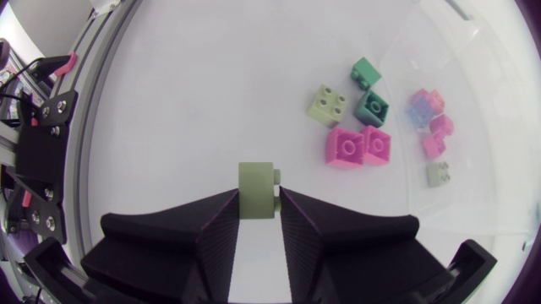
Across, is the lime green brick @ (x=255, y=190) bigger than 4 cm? no
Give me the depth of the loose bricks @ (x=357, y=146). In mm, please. 168 mm
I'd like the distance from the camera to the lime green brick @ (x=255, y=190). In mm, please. 98 mm
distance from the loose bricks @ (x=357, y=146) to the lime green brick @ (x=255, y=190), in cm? 11.9 cm
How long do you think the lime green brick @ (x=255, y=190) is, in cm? 3.0 cm
